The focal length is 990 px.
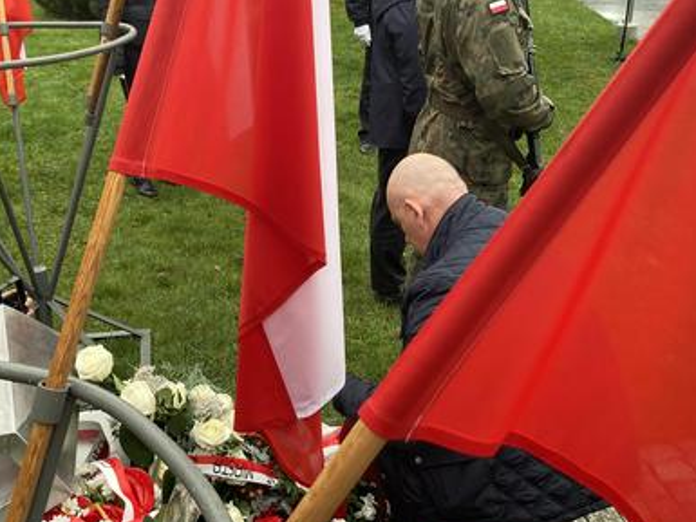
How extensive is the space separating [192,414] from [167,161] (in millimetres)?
1594

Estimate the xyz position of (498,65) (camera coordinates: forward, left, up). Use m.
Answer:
(3.92, -0.58, 0.77)

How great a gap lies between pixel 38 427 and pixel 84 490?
49.2 inches

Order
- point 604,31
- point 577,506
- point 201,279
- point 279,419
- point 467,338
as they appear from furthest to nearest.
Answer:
point 604,31
point 201,279
point 577,506
point 279,419
point 467,338

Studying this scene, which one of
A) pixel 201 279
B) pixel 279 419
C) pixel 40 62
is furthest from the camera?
pixel 201 279

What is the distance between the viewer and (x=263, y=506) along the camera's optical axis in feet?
9.52

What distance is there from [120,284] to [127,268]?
0.26 m

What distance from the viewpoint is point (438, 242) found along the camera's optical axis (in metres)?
3.23

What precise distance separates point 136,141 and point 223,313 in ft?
12.1

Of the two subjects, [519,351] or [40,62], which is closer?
[519,351]

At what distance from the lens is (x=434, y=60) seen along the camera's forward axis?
423 cm

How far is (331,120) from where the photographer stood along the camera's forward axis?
190cm

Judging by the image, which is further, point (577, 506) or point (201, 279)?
point (201, 279)

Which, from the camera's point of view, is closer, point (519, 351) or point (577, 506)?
point (519, 351)

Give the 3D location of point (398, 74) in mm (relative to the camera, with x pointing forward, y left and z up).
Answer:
(5133, -259, 964)

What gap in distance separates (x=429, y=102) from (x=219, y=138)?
2791 mm

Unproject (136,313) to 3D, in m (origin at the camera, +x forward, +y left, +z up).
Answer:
(5.29, 1.15, -0.28)

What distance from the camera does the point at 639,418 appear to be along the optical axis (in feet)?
4.17

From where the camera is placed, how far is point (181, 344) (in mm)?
4947

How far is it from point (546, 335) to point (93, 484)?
1791 millimetres

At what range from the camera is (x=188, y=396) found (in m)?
3.13

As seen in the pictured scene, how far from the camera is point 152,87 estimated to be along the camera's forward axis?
1.65 meters

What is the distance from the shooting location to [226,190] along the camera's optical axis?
1.73 metres
